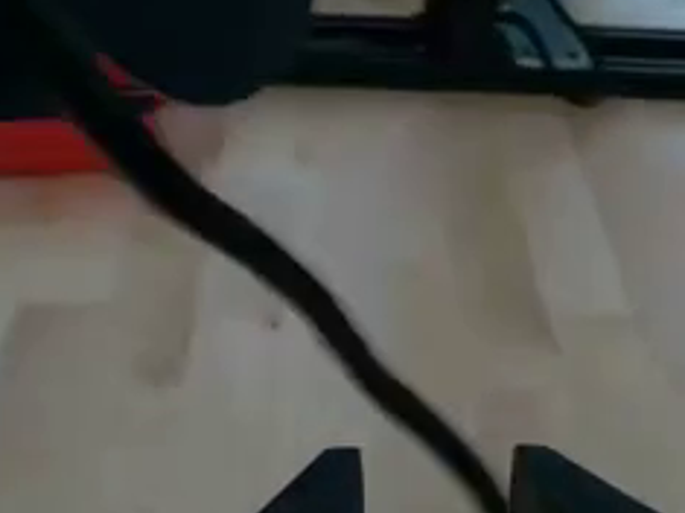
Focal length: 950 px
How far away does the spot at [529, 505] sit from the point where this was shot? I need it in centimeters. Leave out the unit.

9.2

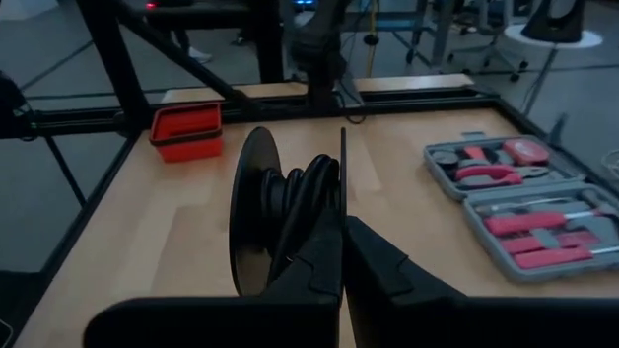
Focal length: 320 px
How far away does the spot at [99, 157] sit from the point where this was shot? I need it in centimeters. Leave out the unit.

62.6

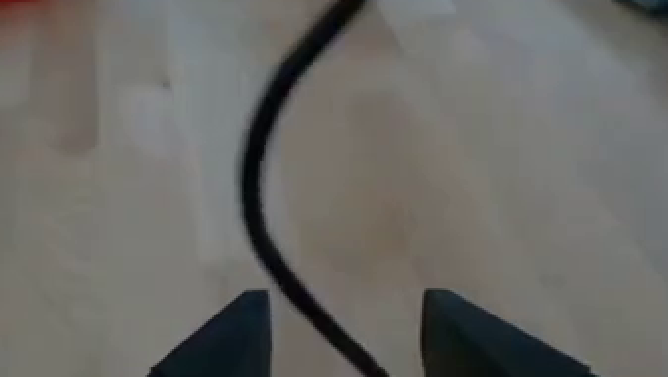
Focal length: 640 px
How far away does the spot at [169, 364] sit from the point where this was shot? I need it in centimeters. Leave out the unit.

7.4

